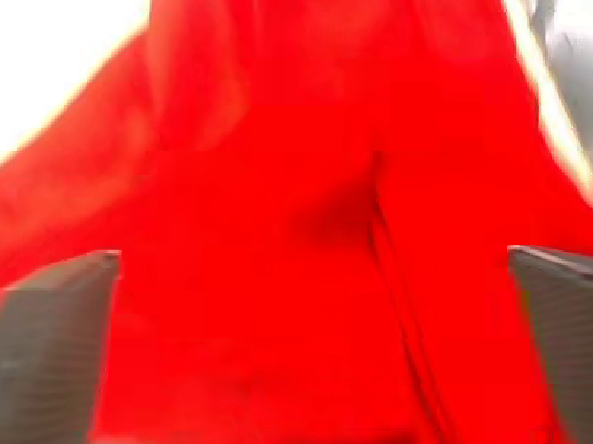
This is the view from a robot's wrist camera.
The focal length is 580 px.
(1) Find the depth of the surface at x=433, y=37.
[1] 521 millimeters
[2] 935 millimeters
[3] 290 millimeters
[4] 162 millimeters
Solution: 3
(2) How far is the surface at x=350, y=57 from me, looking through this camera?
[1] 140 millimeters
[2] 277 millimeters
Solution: 2
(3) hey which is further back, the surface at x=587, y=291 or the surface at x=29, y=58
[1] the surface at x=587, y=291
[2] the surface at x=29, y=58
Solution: 2
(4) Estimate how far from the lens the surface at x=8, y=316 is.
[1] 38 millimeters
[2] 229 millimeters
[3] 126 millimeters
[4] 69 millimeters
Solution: 4
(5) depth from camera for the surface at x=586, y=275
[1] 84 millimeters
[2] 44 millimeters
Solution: 1
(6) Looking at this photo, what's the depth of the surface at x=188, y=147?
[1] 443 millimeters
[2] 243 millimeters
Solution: 2
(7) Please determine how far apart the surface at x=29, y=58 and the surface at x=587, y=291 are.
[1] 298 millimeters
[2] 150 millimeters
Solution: 1
